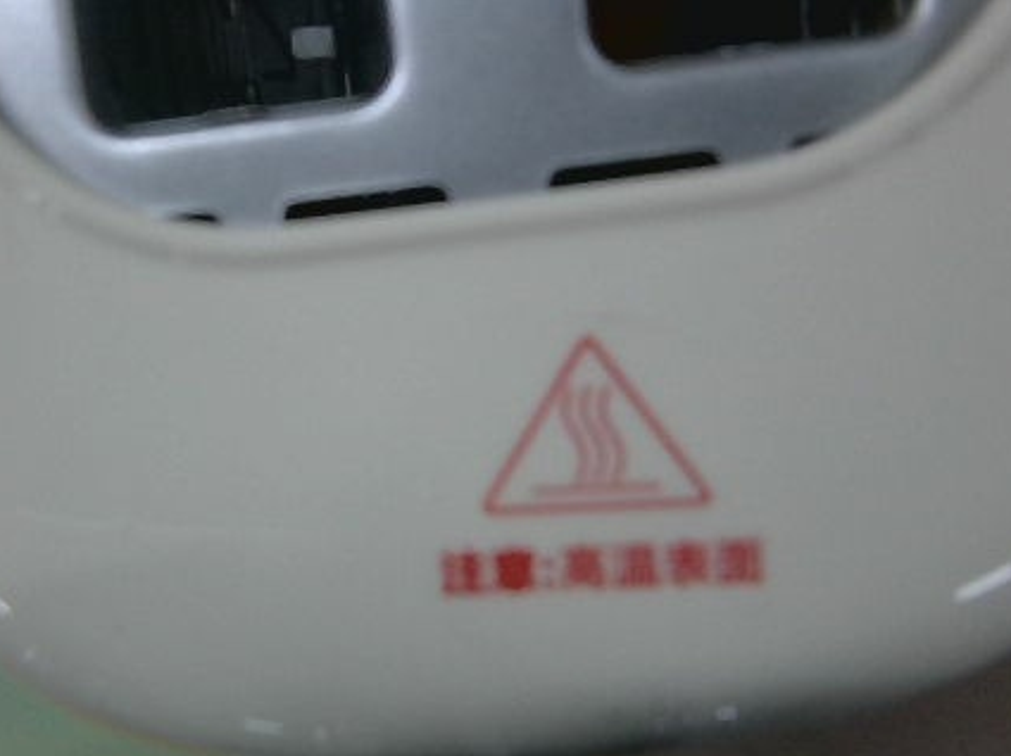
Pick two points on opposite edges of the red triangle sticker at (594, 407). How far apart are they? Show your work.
True size: about 1.4 cm
Edge pixels: (592, 338), (599, 509)
Apparent size = sqrt((599 - 592)^2 + (509 - 338)^2) = 171 px
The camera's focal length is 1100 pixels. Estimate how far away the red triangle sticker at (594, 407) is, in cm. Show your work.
Depth = focal length * true size / apparent size = 1100 * 1.4 / 171 = 9.0 cm
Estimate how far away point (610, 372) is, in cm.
8.7
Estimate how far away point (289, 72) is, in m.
0.169
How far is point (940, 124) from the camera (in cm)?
8.5
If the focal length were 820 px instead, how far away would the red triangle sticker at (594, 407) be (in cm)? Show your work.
Depth = focal length * true size / apparent size = 820 * 1.4 / 171 = 6.7 cm
